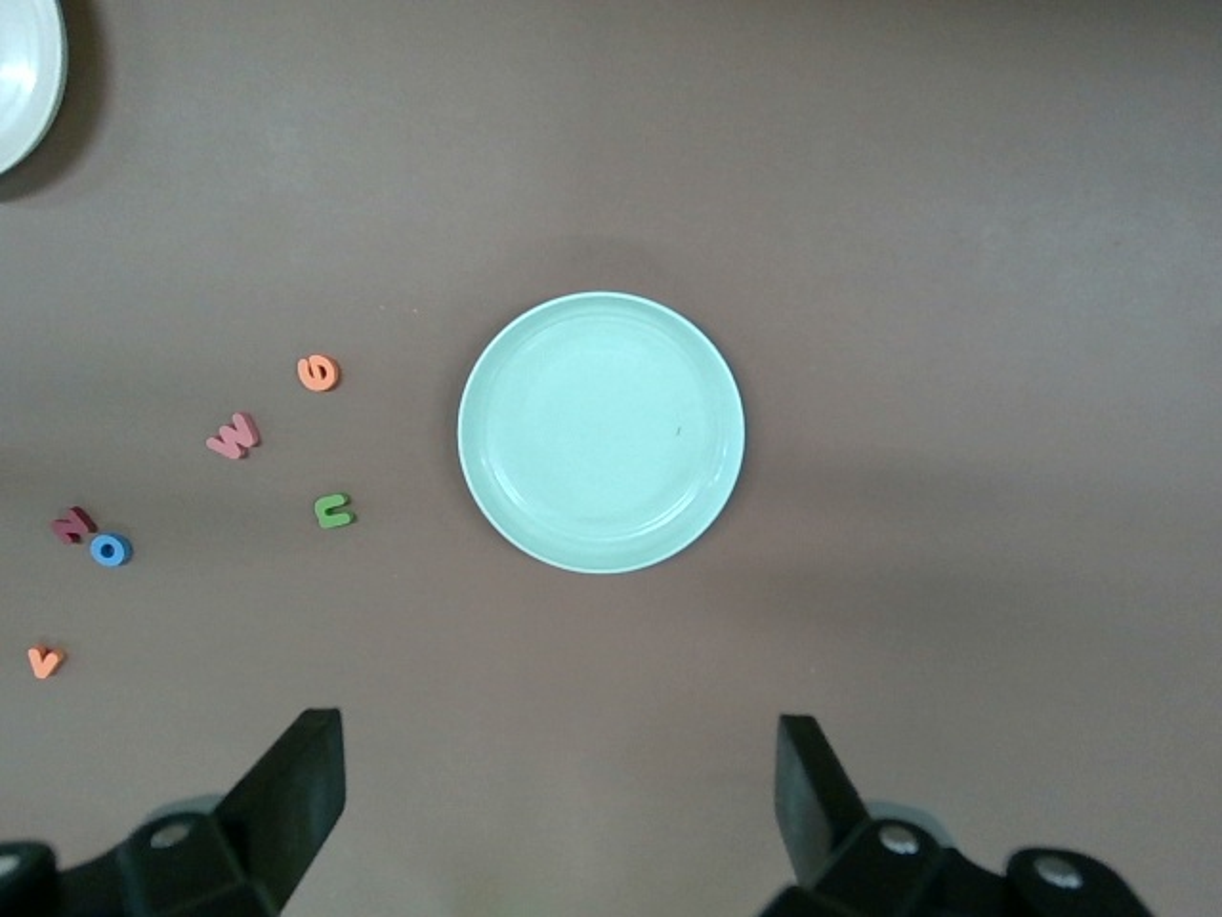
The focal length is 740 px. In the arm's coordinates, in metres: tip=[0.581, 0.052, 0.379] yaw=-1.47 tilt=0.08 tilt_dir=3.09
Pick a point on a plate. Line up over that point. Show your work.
Plate: pixel (600, 415)
Spot straight below the gripper: (602, 440)
Offset right in the picture: about -0.001 m
Offset up in the picture: about 0.019 m
Picture right, in the arm's axes = (cos(yaw), sin(yaw)) = (cos(-1.47), sin(-1.47)) = (0.101, -0.995)
Picture up, in the arm's axes = (-sin(yaw), cos(yaw)) = (0.995, 0.101)
Move = offset right * picture right + offset up * picture up = -0.001 * (0.101, -0.995) + 0.019 * (0.995, 0.101) = (0.019, 0.003) m
Target = tip + move = (0.581, 0.052) + (0.019, 0.003) = (0.600, 0.055) m
Length of the move = sqrt(0.019^2 + 0.003^2) = 0.019 m
Lined up before moving (within 0.02 m)? 0.019 < 0.02, so yes
